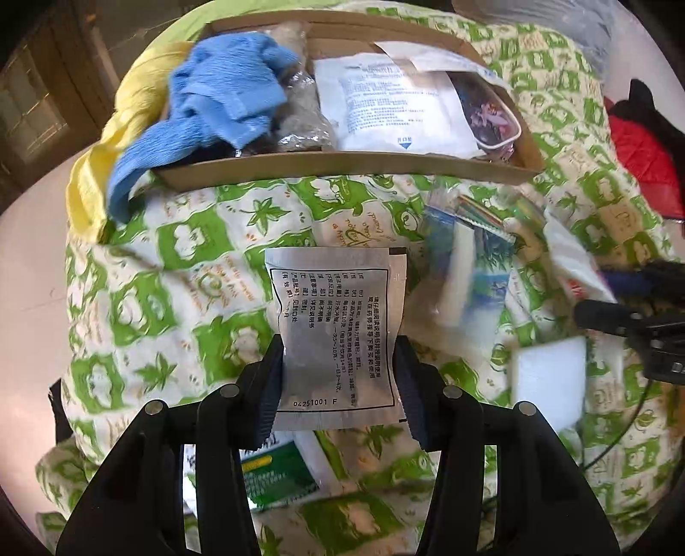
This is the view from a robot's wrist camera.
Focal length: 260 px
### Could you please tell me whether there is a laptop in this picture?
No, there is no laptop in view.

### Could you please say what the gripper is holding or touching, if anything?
The gripper appears to be holding a white or silvery packet with dark printed text between its fingers.

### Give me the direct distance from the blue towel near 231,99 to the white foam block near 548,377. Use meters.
0.251 meters

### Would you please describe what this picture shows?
A black two-fingered gripper is over a green-and-white patterned cloth scattered with packets, with a cardboard box holding a blue cloth and other items behind it.

